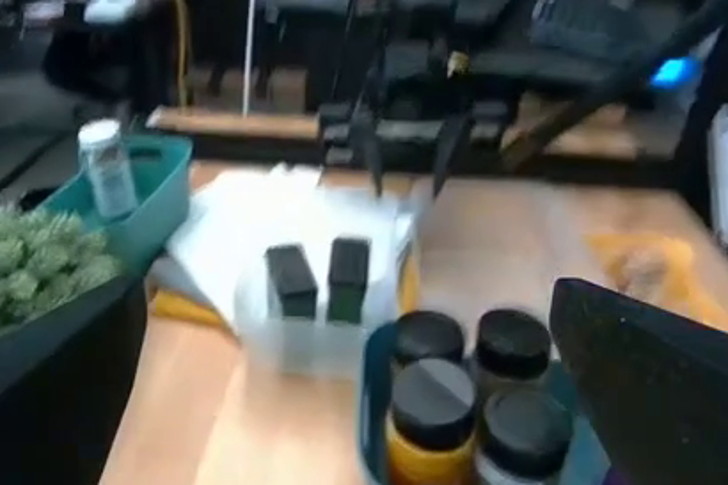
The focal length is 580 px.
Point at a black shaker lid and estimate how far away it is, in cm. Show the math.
Position in the image: (432, 389)
Opposite edges: (433, 359), (433, 450)
Apparent span = 450 - 359 = 91 px
True span ~ 4.7 cm
Distance from the camera = focal length * true span / apparent span = 580 * 4.7 / 91 = 30.0 cm
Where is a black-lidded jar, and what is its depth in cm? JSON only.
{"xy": [528, 420], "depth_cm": 29.3}
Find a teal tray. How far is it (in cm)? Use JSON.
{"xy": [141, 231], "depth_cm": 54.8}
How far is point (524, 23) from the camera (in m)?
1.18
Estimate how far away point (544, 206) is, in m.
0.65
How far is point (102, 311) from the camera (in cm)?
8.6
